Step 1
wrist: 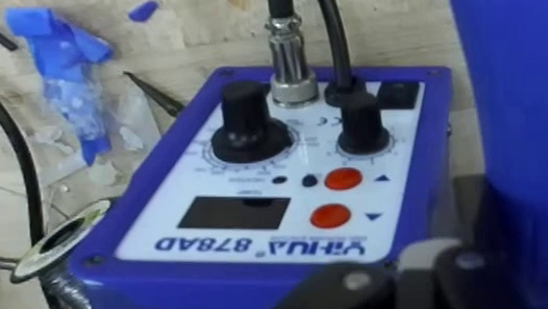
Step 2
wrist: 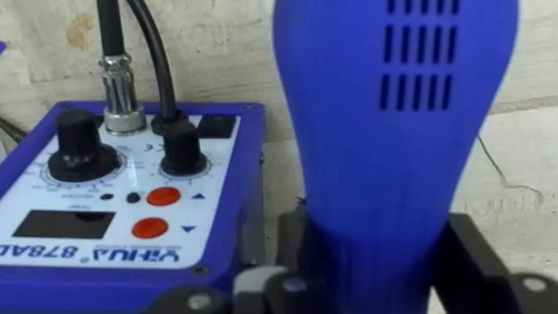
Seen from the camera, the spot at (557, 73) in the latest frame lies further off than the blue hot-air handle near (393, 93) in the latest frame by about six inches.
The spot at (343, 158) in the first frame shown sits ten inches from the camera.
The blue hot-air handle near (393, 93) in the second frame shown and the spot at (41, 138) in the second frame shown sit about seven inches from each other.
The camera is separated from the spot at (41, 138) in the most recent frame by eleven inches.
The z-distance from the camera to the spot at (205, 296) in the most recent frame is five inches.
